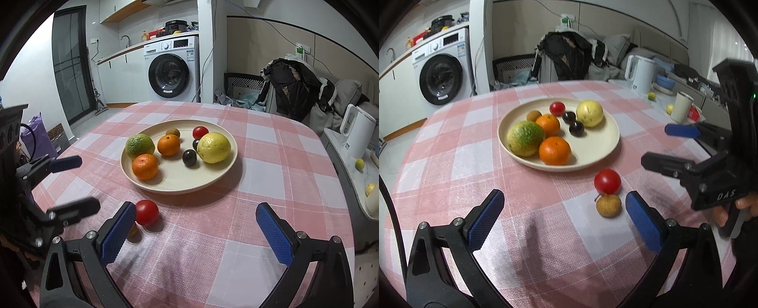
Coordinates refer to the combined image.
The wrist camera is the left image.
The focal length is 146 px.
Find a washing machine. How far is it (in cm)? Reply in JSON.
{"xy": [170, 69], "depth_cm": 131.3}
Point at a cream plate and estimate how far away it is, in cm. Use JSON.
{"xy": [205, 174], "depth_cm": 21.5}
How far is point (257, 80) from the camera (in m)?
1.350
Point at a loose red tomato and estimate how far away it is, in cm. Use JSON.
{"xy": [147, 212], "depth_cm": 14.6}
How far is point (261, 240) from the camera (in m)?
0.138
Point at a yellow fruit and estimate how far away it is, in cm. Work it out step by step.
Position in the image: (213, 148)
Edge pixels: (199, 156), (228, 139)
Apparent size = sqrt((228 - 199)**2 + (156 - 139)**2) = 34 px
Actual size ~ 4.9 cm
Distance = focal length * actual size / apparent size = 146 * 4.9 / 34 = 21.0 cm
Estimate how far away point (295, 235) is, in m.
0.064
